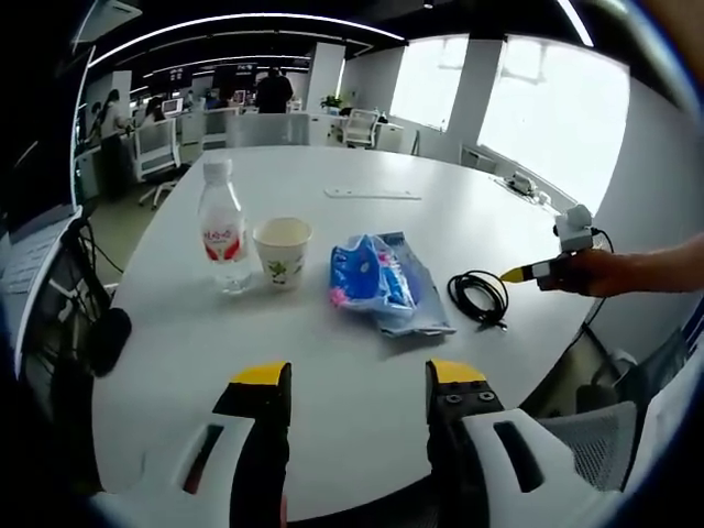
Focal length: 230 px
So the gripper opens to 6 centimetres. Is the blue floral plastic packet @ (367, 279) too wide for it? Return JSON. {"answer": true}
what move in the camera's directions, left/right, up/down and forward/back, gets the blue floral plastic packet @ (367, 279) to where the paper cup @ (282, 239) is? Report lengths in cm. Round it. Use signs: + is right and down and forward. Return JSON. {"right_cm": -12, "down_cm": -5, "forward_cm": -1}
